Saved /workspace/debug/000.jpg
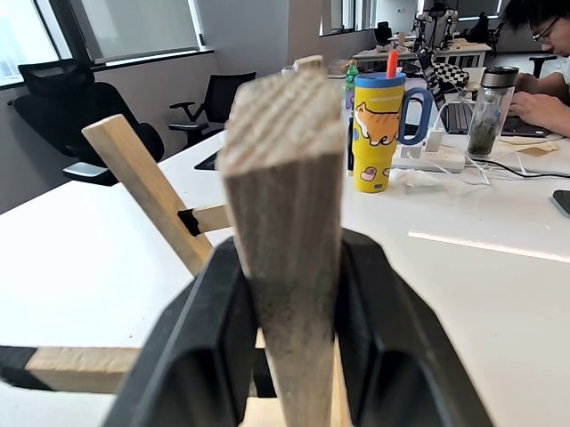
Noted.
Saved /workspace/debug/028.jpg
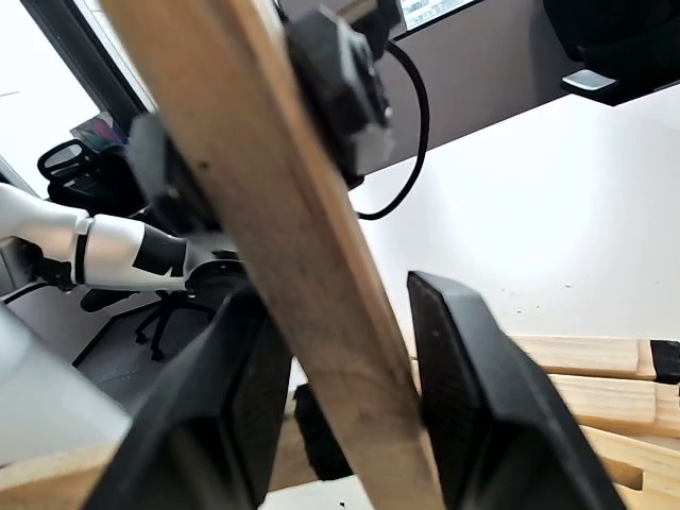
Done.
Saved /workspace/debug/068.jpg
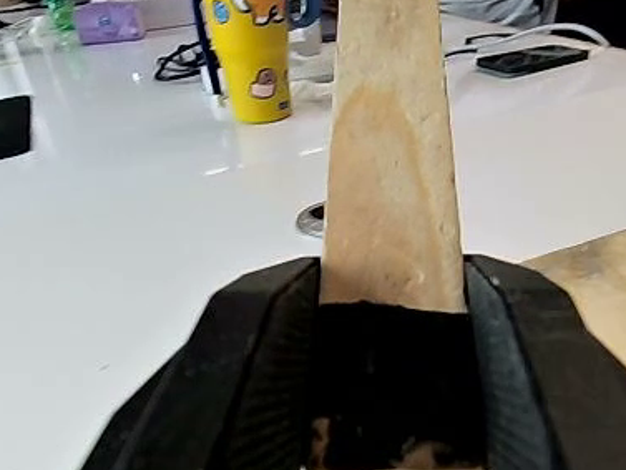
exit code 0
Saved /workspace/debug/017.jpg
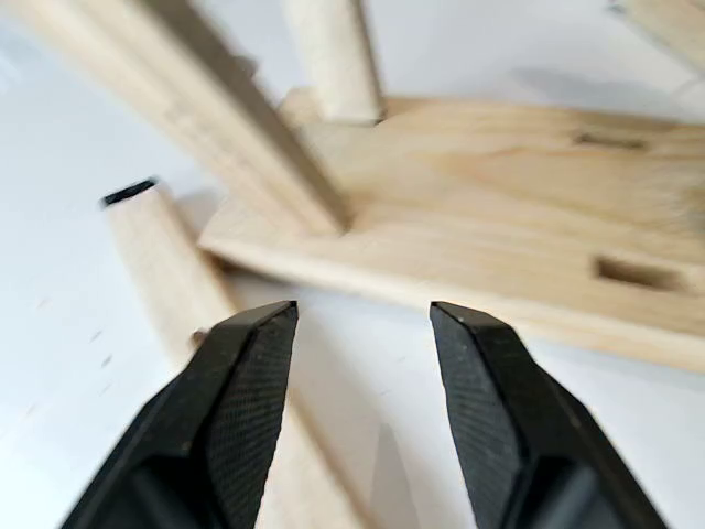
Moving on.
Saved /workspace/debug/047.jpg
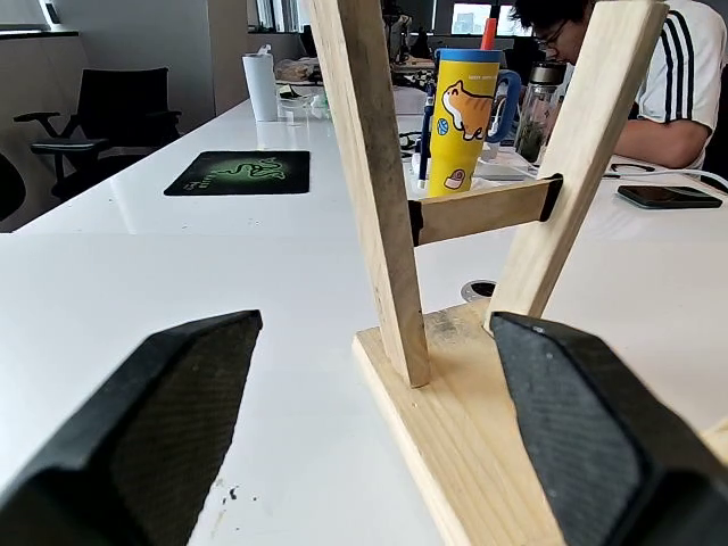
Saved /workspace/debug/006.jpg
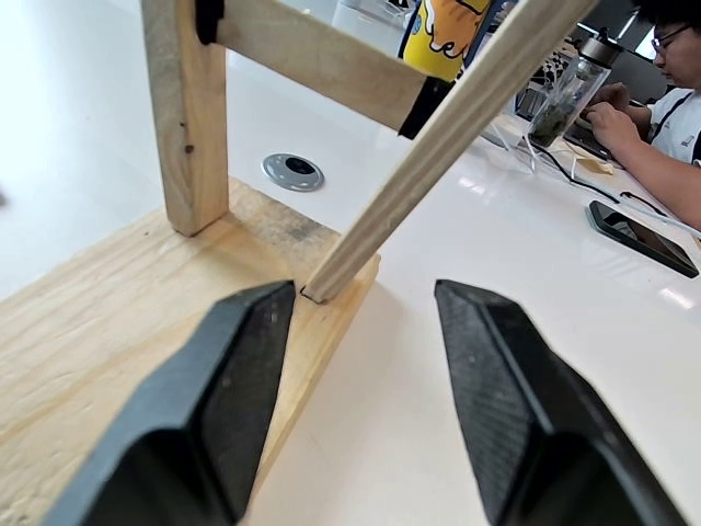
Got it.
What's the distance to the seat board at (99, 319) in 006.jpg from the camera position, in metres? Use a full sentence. The range from the camera to the seat board at (99, 319) in 006.jpg is 0.148 m.
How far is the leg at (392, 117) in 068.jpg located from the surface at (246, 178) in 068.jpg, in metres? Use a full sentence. The distance separating the leg at (392, 117) in 068.jpg and the surface at (246, 178) in 068.jpg is roughly 0.351 m.
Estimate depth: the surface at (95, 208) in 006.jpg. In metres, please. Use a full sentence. By my estimate, the surface at (95, 208) in 006.jpg is 0.219 m from the camera.
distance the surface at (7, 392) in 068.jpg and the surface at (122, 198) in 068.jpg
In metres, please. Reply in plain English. Straight-line distance, the surface at (7, 392) in 068.jpg to the surface at (122, 198) in 068.jpg: 0.217 m.
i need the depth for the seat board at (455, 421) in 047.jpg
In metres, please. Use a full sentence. Looking through the camera, the seat board at (455, 421) in 047.jpg is about 0.220 m away.
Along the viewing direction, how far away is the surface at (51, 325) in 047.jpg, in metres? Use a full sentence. By my estimate, the surface at (51, 325) in 047.jpg is 0.319 m from the camera.
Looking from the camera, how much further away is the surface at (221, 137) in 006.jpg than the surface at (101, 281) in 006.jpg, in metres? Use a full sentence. The difference in camera distance, the surface at (221, 137) in 006.jpg minus the surface at (101, 281) in 006.jpg, is 0.025 m.
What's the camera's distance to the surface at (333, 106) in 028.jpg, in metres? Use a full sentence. By my estimate, the surface at (333, 106) in 028.jpg is 0.069 m from the camera.
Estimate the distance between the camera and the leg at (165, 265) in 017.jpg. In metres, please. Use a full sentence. The image puts the leg at (165, 265) in 017.jpg at a depth of 0.166 m.
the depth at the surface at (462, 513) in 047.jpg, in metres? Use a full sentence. From the lens, the surface at (462, 513) in 047.jpg is about 0.177 m away.
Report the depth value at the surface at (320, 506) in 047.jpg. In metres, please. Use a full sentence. The depth of the surface at (320, 506) in 047.jpg is 0.199 m.
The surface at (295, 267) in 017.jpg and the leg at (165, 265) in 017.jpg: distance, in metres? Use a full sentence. Going straight from the surface at (295, 267) in 017.jpg to the leg at (165, 265) in 017.jpg covers 0.067 m.
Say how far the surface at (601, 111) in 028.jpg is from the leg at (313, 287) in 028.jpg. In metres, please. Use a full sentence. The actual distance between the surface at (601, 111) in 028.jpg and the leg at (313, 287) in 028.jpg is close to 0.789 m.
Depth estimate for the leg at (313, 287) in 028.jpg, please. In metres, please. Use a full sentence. The depth at the leg at (313, 287) in 028.jpg is 0.069 m.
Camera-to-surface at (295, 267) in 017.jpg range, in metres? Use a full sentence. The depth of the surface at (295, 267) in 017.jpg is 0.156 m.
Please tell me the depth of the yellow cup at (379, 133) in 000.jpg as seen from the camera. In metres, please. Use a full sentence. From where the picture was taken, the yellow cup at (379, 133) in 000.jpg is about 0.483 m away.
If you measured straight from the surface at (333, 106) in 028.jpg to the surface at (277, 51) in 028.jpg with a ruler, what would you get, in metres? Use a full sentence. distance from the surface at (333, 106) in 028.jpg to the surface at (277, 51) in 028.jpg is roughly 0.014 m
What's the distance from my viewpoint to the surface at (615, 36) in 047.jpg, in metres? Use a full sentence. The distance between the lens and the surface at (615, 36) in 047.jpg is 0.170 m.
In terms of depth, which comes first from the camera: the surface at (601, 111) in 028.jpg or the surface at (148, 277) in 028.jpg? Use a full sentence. Checking the surface at (601, 111) in 028.jpg against the surface at (148, 277) in 028.jpg, the one with less depth is the surface at (148, 277) in 028.jpg.
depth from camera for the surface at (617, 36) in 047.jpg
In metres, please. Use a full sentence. The surface at (617, 36) in 047.jpg has a depth from the camera of 0.169 m.
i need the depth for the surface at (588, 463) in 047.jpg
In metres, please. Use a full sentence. The camera sees the surface at (588, 463) in 047.jpg at a depth of 0.057 m.
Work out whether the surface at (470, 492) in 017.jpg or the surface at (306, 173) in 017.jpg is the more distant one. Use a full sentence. Of the surface at (470, 492) in 017.jpg and the surface at (306, 173) in 017.jpg, the one sitting further away is the surface at (306, 173) in 017.jpg.
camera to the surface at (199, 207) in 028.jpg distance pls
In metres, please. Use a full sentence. Along the camera's viewing axis, the surface at (199, 207) in 028.jpg is 0.066 m out.
